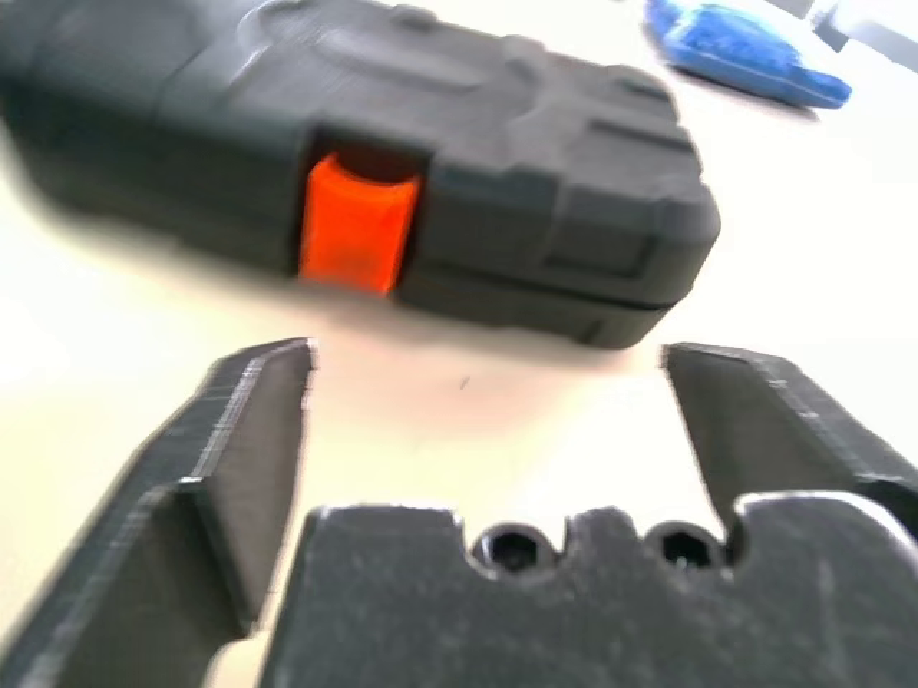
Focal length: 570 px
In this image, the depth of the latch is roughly 15.7 cm.
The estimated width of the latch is 3.0 cm.
